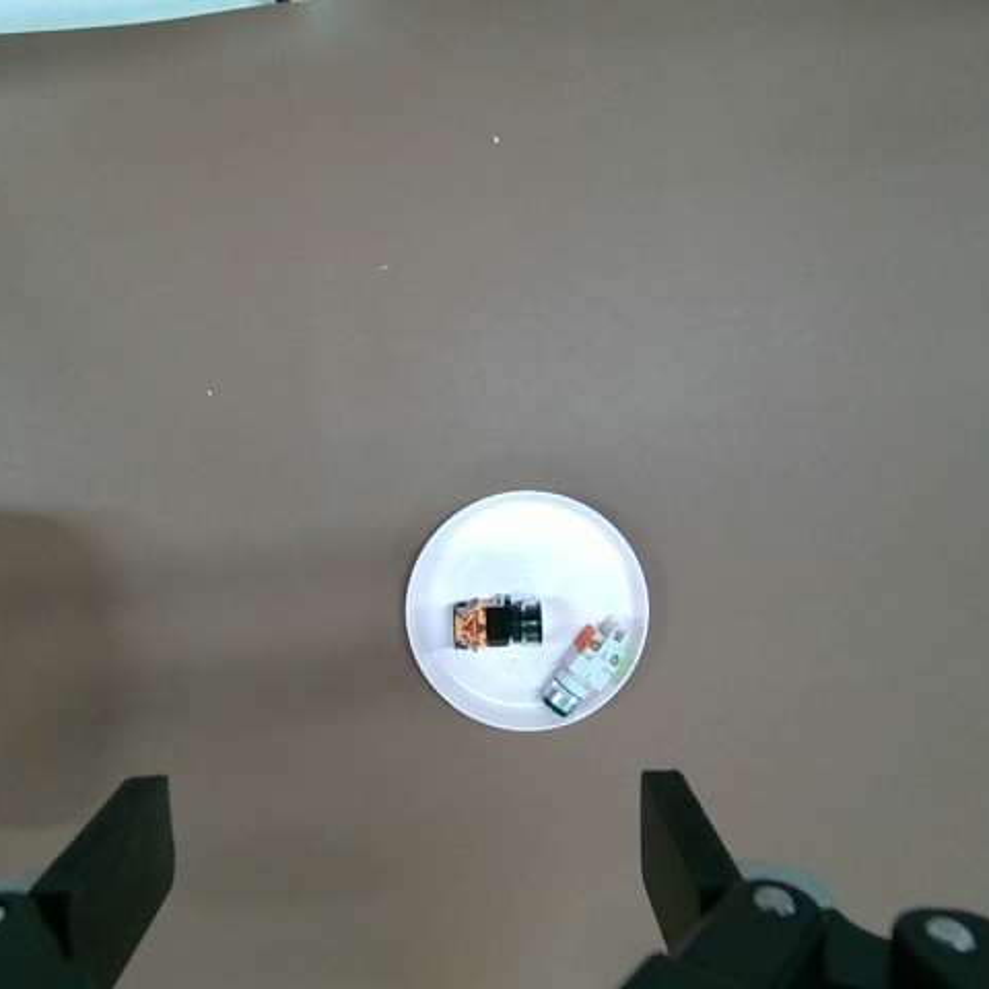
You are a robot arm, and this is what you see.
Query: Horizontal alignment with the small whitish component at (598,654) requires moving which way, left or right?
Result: Right
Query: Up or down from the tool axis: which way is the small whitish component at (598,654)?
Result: Down
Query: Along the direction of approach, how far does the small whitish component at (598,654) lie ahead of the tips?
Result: Approx. 417 mm
